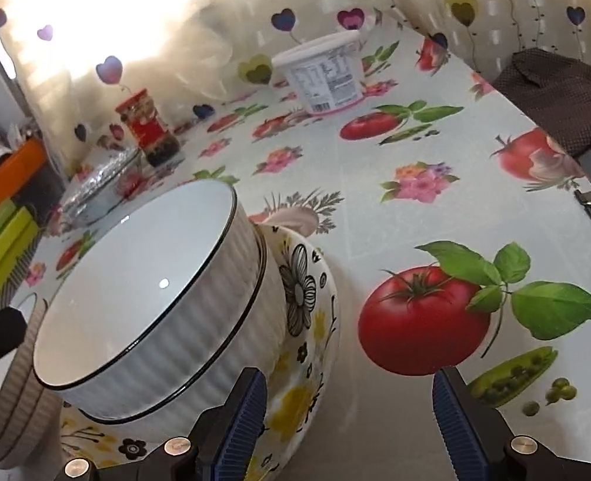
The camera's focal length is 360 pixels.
how much further is point (x=366, y=13) than point (x=443, y=355) from the cam
42.8 centimeters
how much further is point (x=226, y=172) than point (x=549, y=368) from the cam
30.7 centimeters
how much further is point (x=443, y=3) than point (x=471, y=216) from the cam
31.9 centimeters
Point (x=203, y=327) — depth?
10.9 centimeters
How much is the distance from point (x=443, y=3) to point (x=549, y=368)?
66.8 centimeters
If you stretched a string from point (x=366, y=13) straight to point (x=203, y=327), how long would it be?
67.5 centimeters
If you stretched a string from point (x=226, y=172) straight to point (x=471, y=216), how long would it be?
30.0 centimeters
